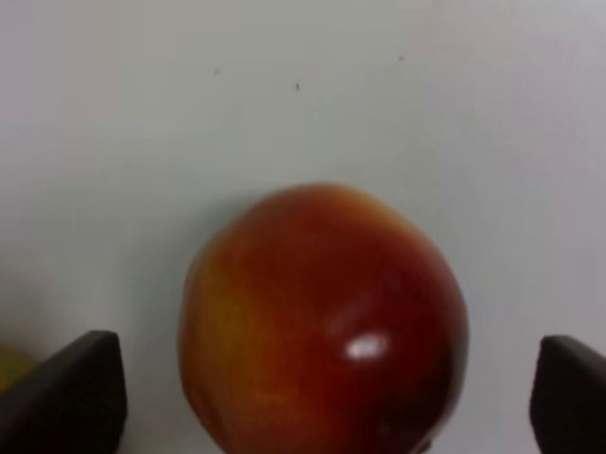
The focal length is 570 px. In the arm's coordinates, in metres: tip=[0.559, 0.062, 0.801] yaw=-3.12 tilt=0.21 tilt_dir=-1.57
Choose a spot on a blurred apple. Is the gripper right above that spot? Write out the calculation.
Blurred apple: at (322, 323)
Going straight down, the gripper lands at: (323, 370)
Error right in the image: about -0.001 m
Error up in the image: about 0.015 m
Image right, in the arm's axes = (cos(yaw), sin(yaw)) = (cos(-3.12), sin(-3.12)) = (-1.000, -0.022)
Image up, in the arm's axes = (-sin(yaw), cos(yaw)) = (0.022, -1.000)
Move = error right * image right + error up * image up = -0.001 * (-1.000, -0.022) + 0.015 * (0.022, -1.000) = (0.001, -0.015) m
New position = tip + move = (0.559, 0.062) + (0.001, -0.015) = (0.560, 0.047) m
Length of the move = sqrt(0.001^2 + (-0.015)^2) = 0.015 m
Lined up (within 0.02 m)? 0.015 < 0.02, so yes
